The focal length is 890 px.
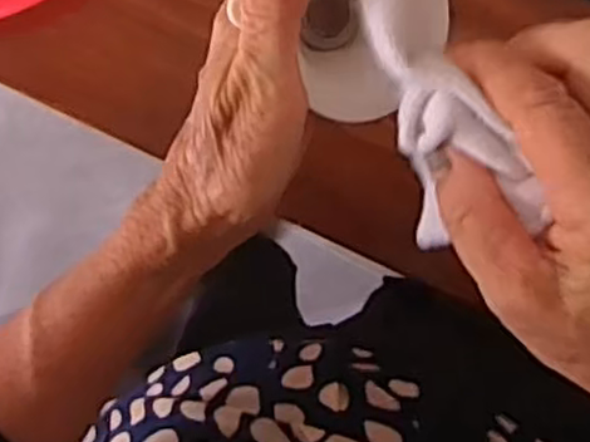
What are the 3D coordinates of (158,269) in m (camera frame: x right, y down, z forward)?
(-0.048, 0.017, 0.310)

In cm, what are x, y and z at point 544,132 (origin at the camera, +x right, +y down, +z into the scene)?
(7.1, -2.6, 25.8)

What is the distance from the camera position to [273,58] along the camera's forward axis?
278 millimetres

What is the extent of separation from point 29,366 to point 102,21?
254mm

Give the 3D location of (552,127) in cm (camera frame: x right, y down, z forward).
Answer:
(7.3, -2.7, 25.6)

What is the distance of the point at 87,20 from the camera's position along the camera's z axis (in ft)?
1.646

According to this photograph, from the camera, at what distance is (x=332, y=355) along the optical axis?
0.423 m

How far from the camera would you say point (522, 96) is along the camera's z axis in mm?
261

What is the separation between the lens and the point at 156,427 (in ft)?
1.409

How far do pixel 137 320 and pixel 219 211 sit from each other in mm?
57

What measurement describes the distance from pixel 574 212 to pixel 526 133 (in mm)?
26

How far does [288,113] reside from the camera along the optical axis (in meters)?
0.287

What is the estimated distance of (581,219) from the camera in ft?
0.837

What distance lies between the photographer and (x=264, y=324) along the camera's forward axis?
1013 mm

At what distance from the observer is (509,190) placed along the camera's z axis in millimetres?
278
